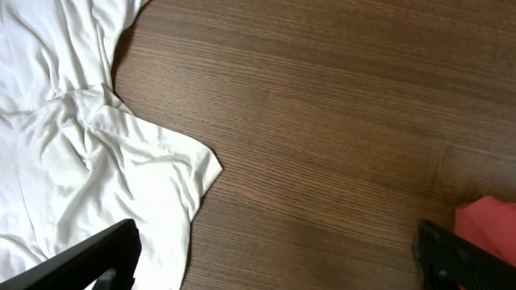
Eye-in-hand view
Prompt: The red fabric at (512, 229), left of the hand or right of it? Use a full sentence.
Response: Measured against the claw, the red fabric at (512, 229) lies right.

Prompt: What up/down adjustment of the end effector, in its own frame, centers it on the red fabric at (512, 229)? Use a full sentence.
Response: In the end effector's frame, the vertical correction needed to align with the red fabric at (512, 229) is 101 millimetres down.

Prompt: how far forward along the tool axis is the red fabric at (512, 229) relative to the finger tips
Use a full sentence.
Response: The axial distance from the jaws to the red fabric at (512, 229) is 103 millimetres.

